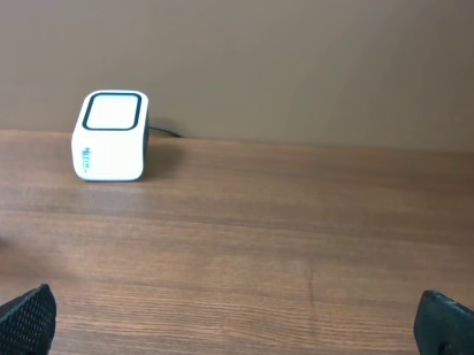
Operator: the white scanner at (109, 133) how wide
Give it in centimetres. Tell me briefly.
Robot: 9.3 centimetres, roughly.
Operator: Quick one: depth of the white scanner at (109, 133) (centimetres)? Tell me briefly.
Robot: Depth: 47.8 centimetres.
